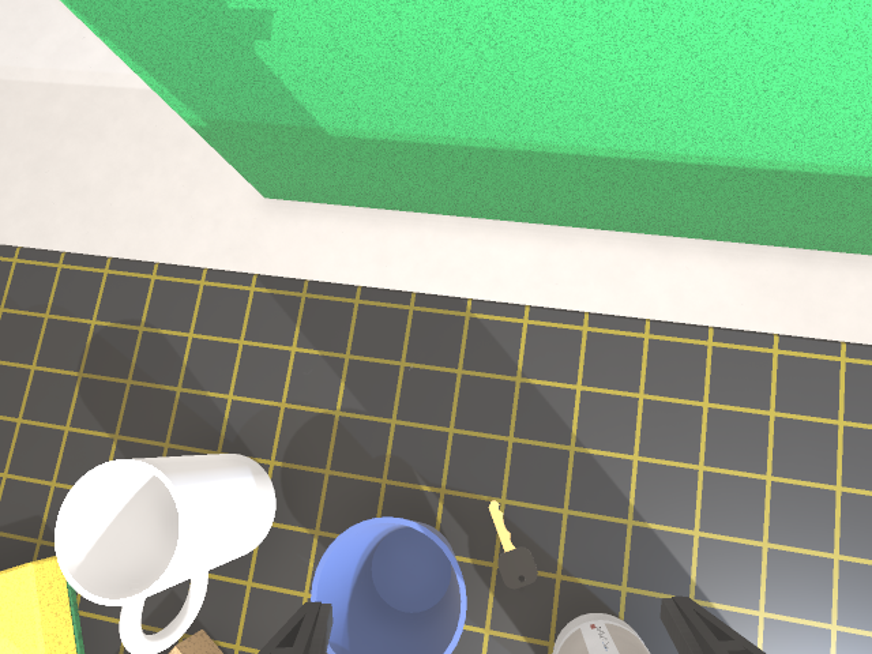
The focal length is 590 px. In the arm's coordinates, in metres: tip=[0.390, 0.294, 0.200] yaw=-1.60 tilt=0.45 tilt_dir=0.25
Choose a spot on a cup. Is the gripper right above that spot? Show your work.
Cup: pixel (391, 589)
Going straight down, the gripper lands at: (509, 483)
Gap right in the image ≈ -0.076 m
Gap up in the image ≈ -0.064 m
Image right, in the arm's axes = (cos(yaw), sin(yaw)) = (cos(-1.60), sin(-1.60)) = (-0.029, -1.000)
Image up, in the arm's axes = (-sin(yaw), cos(yaw)) = (1.000, -0.029)
Move = gap right × image right + gap up × image up = -0.076 × (-0.029, -1.000) + (-0.064) × (1.000, -0.029) = (-0.062, 0.078) m
Target = tip + move = (0.390, 0.294) + (-0.062, 0.078) = (0.328, 0.372) m
Distance to move = √((-0.062)² + 0.078²) = 0.100 m
Lined up (within 0.02 m)? 0.100 ≥ 0.02, so no
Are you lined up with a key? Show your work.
Key: pixel (512, 556)
Going straight down, the gripper lands at: (509, 483)
Gap right in the image ≈ 0.001 m
Gap up in the image ≈ -0.044 m
Image right, in the arm's axes = (cos(yaw), sin(yaw)) = (cos(-1.60), sin(-1.60)) = (-0.029, -1.000)
Image up, in the arm's axes = (-sin(yaw), cos(yaw)) = (1.000, -0.029)
Move = gap right × image right + gap up × image up = 0.001 × (-0.029, -1.000) + (-0.044) × (1.000, -0.029) = (-0.044, 0.000) m
Target = tip + move = (0.390, 0.294) + (-0.044, 0.000) = (0.346, 0.294) m
Distance to move = √((-0.044)² + 0.000²) = 0.044 m
Lined up (within 0.02 m)? 0.044 ≥ 0.02, so no
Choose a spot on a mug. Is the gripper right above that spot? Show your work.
Mug: pixel (142, 526)
Going straight down, the gripper lands at: (509, 483)
Gap right in the image ≈ -0.221 m
Gap up in the image ≈ -0.021 m
Image right, in the arm's axes = (cos(yaw), sin(yaw)) = (cos(-1.60), sin(-1.60)) = (-0.029, -1.000)
Image up, in the arm's axes = (-sin(yaw), cos(yaw)) = (1.000, -0.029)
Move = gap right × image right + gap up × image up = -0.221 × (-0.029, -1.000) + (-0.021) × (1.000, -0.029) = (-0.015, 0.222) m
Target = tip + move = (0.390, 0.294) + (-0.015, 0.222) = (0.375, 0.516) m
Distance to move = √((-0.015)² + 0.222²) = 0.223 m
Lined up (within 0.02 m)? 0.223 ≥ 0.02, so no
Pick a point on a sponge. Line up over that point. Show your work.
Sponge: pixel (38, 611)
Going straight down, the gripper lands at: (509, 483)
Gap right in the image ≈ -0.295 m
Gap up in the image ≈ -0.075 m
Image right, in the arm's axes = (cos(yaw), sin(yaw)) = (cos(-1.60), sin(-1.60)) = (-0.029, -1.000)
Image up, in the arm's axes = (-sin(yaw), cos(yaw)) = (1.000, -0.029)
Move = gap right × image right + gap up × image up = -0.295 × (-0.029, -1.000) + (-0.075) × (1.000, -0.029) = (-0.066, 0.297) m
Target = tip + move = (0.390, 0.294) + (-0.066, 0.297) = (0.324, 0.591) m
Distance to move = √((-0.066)² + 0.297²) = 0.304 m
Already lined up (within 0.02 m)? 0.304 ≥ 0.02, so no
